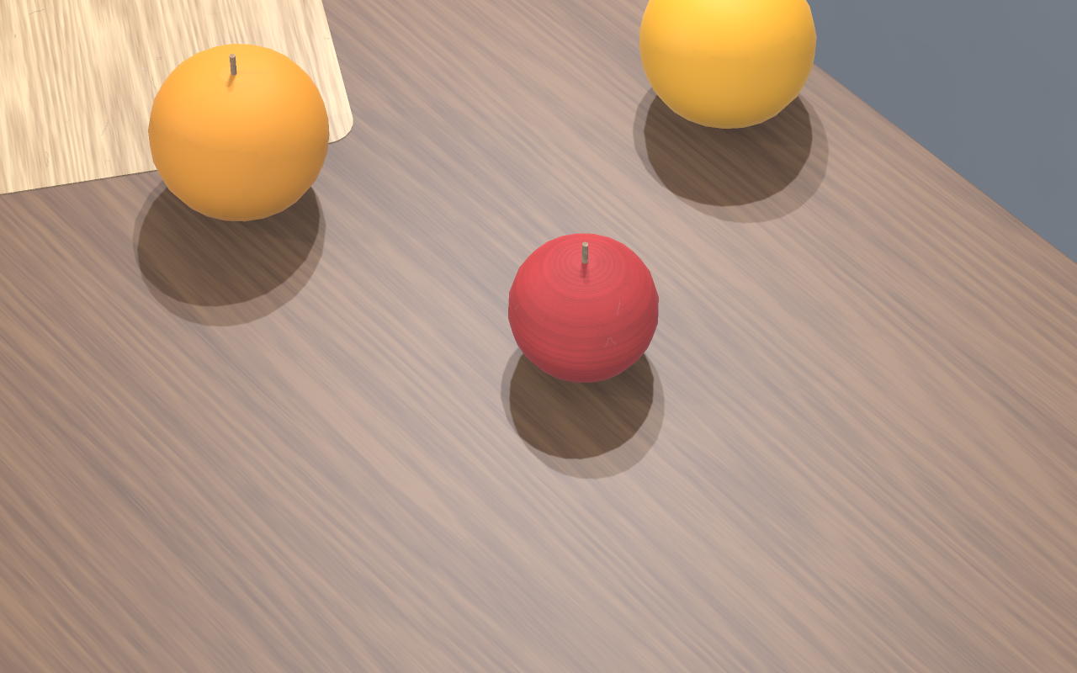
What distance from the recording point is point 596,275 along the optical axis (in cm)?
131.6

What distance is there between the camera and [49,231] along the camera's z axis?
1.406 metres

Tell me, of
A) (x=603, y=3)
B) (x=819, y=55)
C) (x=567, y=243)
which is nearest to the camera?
(x=567, y=243)

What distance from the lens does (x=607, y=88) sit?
1465 millimetres

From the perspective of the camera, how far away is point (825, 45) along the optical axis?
2042 mm

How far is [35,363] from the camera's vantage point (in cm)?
135.7

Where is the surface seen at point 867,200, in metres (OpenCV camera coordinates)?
(0.143, -0.059, 1.422)

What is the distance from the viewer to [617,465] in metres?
1.324

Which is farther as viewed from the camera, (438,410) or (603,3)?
(603,3)

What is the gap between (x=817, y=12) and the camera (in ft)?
6.660

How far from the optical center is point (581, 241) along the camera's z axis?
133.0 cm

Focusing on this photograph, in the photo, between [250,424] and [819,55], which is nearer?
[250,424]

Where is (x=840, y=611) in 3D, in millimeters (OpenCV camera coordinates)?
(118, 107, 1278)

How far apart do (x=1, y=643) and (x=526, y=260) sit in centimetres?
26.2

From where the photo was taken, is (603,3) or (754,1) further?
(603,3)

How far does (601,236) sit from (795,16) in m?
0.149

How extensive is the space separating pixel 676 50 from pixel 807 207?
3.51 inches

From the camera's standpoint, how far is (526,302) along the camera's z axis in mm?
1322

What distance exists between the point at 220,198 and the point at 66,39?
15.7cm

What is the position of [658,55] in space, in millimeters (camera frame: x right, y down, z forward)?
(52, -121, 1414)

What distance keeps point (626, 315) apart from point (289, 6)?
275 mm

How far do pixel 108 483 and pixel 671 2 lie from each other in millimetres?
321

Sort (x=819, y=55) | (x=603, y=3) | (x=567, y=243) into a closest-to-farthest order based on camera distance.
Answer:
1. (x=567, y=243)
2. (x=603, y=3)
3. (x=819, y=55)
